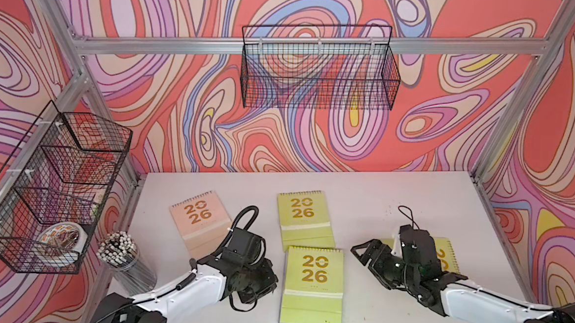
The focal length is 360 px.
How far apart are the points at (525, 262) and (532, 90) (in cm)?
47.9
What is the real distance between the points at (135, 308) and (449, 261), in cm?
82.7
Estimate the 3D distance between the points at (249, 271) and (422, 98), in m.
0.708
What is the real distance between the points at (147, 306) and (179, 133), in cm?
76.6
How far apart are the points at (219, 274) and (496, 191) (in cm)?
98.2
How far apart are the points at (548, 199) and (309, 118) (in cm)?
68.0
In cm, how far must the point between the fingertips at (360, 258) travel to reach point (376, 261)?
11.1
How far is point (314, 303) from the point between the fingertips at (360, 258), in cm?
16.1
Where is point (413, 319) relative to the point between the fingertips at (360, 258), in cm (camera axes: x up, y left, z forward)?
-15.3, -13.3, -0.2
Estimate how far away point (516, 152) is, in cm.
106.3
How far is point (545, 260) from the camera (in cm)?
95.6
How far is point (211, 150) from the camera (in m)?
1.190
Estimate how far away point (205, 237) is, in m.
1.061
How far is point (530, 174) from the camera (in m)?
1.005
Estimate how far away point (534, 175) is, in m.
0.993
